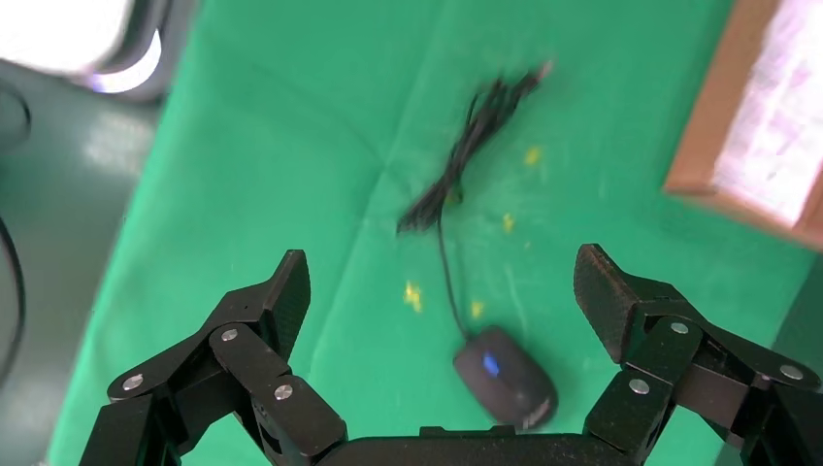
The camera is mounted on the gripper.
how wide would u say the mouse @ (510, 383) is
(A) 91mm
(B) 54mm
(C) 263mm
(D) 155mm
B
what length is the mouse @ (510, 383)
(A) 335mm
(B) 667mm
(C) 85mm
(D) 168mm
C
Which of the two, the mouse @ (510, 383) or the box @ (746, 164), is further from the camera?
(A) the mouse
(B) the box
B
